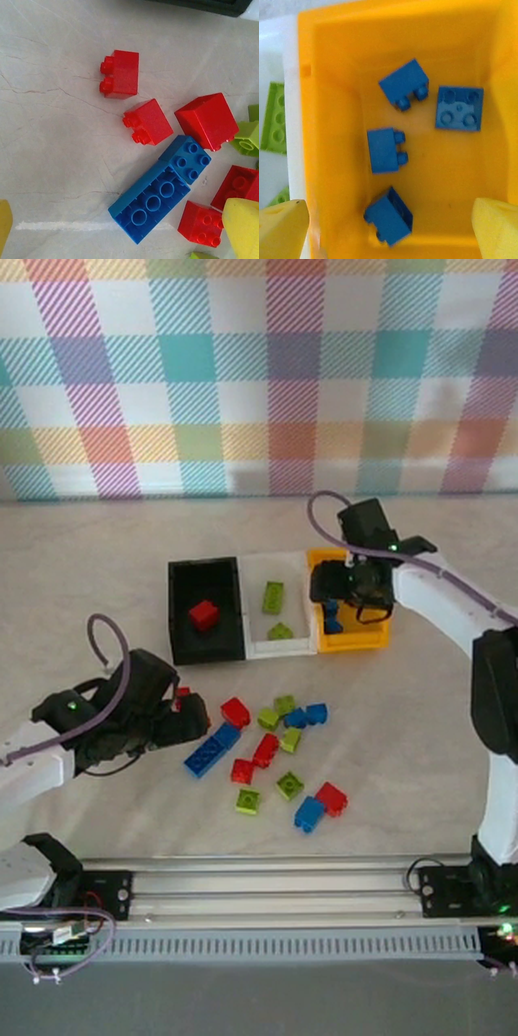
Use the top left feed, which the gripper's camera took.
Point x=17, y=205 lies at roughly 0.16 m from the camera.
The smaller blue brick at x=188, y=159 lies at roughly 0.19 m from the camera.
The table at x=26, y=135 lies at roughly 0.16 m from the camera.
